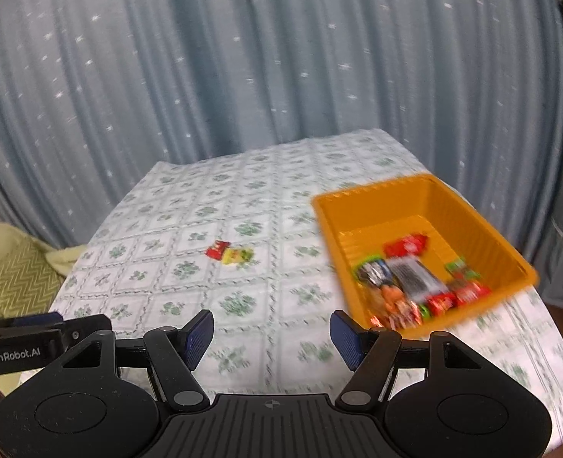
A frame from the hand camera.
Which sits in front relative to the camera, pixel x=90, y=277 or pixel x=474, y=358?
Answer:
pixel x=474, y=358
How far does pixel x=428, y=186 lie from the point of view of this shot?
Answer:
428 mm
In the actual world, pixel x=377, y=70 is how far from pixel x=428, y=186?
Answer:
577 mm
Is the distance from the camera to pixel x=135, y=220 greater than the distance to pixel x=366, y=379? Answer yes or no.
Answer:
yes
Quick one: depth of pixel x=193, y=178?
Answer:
799 mm
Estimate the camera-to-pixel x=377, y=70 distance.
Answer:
790 mm
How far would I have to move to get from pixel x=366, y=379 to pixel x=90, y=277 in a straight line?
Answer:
615 mm
